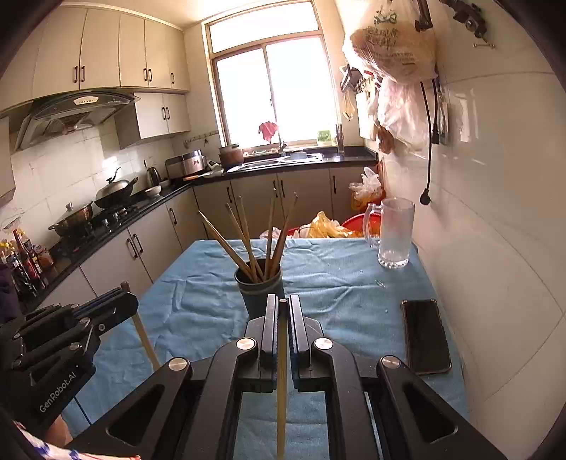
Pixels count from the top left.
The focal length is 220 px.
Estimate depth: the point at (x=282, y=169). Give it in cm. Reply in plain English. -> In this image, the depth of the point at (x=282, y=169) is roughly 145.5 cm.
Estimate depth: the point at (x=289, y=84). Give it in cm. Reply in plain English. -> In this image, the depth of the point at (x=289, y=84) is roughly 163.4 cm.
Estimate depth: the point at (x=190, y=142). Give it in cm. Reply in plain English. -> In this image, the depth of the point at (x=190, y=142) is roughly 199.1 cm.
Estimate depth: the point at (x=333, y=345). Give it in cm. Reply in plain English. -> In this image, the depth of the point at (x=333, y=345) is roughly 7.8 cm.
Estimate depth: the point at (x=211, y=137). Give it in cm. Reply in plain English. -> In this image, the depth of the point at (x=211, y=137) is roughly 194.0 cm.
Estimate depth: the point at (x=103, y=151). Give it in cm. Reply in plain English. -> In this image, the depth of the point at (x=103, y=151) is roughly 120.2 cm.
